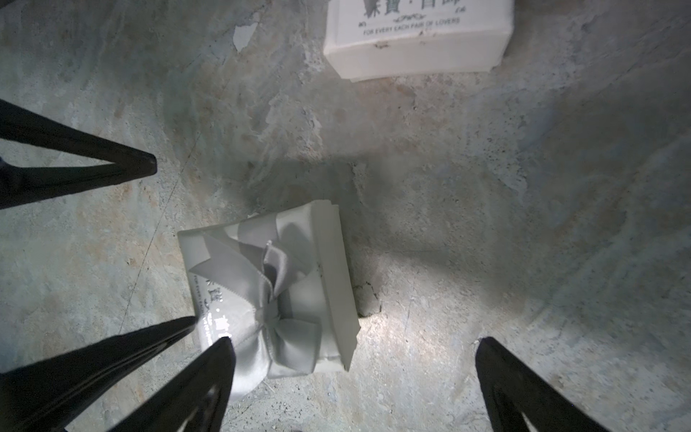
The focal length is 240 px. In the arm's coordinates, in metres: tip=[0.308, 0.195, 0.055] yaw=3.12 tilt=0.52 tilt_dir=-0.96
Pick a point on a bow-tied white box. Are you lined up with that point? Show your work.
Bow-tied white box: pixel (269, 276)
Where the gripper would land: (381, 300)
Gap right in the image ≈ -0.040 m
Gap up in the image ≈ 0.024 m
Image right, in the arm's axes = (cos(yaw), sin(yaw)) = (cos(3.12), sin(3.12)) = (-1.000, 0.022)
Image up, in the arm's axes = (-sin(yaw), cos(yaw)) = (-0.022, -1.000)
Move = gap right * image right + gap up * image up = -0.040 * (-1.000, 0.022) + 0.024 * (-0.022, -1.000) = (0.039, -0.025) m
Goal = tip + move = (0.308, 0.195) + (0.039, -0.025) = (0.347, 0.170) m
Length of the move = sqrt(0.039^2 + (-0.025)^2) = 0.046 m
Lined up (within 0.02 m)? 0.046 >= 0.02, so no
